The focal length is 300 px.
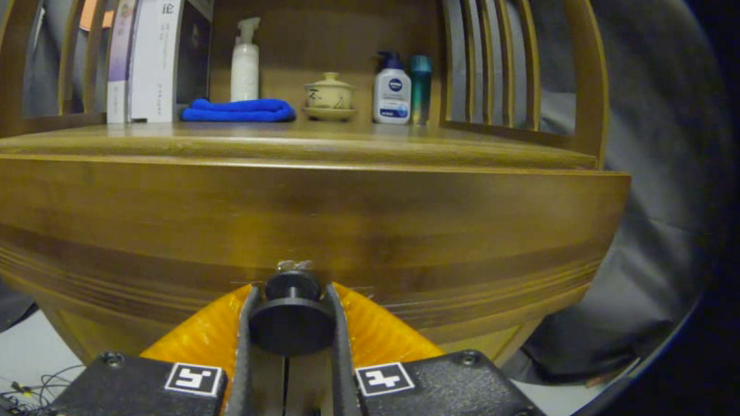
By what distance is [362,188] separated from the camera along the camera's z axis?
0.148 meters

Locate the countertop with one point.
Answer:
(298, 143)

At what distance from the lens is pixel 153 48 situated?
9.75 inches

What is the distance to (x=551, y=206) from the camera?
186mm

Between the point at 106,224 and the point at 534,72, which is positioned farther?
the point at 534,72

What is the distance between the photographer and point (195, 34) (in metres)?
0.309

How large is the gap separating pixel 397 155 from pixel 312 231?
0.208ft

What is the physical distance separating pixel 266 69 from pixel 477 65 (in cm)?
34.1

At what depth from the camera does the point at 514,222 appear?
18.0cm

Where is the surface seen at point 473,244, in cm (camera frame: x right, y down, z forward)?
(6.3, 2.6, 17.7)

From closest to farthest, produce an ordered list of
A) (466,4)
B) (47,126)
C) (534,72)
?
(47,126)
(534,72)
(466,4)

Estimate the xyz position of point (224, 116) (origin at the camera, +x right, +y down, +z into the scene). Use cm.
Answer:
(-16.8, -12.4, 31.2)

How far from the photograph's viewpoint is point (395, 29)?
453mm

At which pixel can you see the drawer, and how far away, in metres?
[298,241], 0.150 metres

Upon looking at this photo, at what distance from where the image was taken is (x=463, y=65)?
17.43 inches

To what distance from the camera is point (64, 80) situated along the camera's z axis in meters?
0.167

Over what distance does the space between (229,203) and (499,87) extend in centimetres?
39.9

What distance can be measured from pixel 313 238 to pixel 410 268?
0.197 ft

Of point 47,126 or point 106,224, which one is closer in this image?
point 106,224
